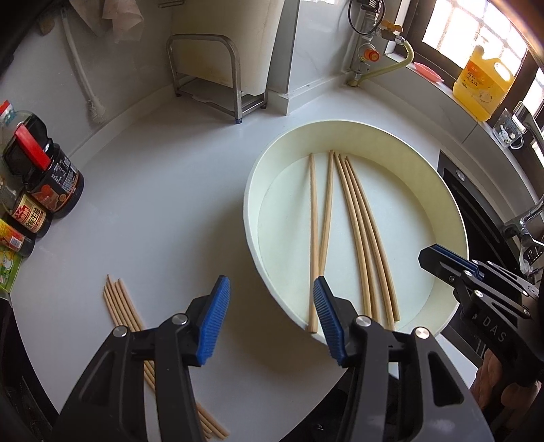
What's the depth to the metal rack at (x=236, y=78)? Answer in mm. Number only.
258

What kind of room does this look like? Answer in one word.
Kitchen

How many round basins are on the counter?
One basin

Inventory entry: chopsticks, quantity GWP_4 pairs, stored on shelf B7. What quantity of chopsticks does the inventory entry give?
GWP_4 pairs

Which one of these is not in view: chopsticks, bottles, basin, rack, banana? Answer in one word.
Banana

